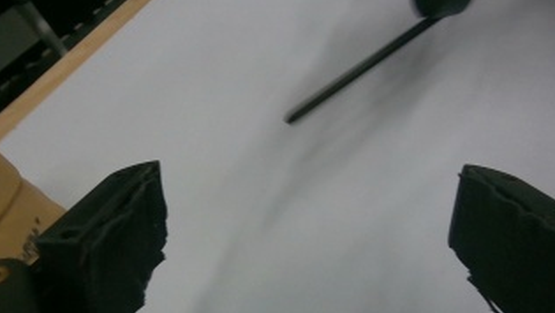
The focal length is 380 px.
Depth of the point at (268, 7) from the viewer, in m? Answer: 0.398
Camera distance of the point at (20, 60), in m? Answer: 1.547
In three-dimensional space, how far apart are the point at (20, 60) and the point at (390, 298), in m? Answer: 1.822
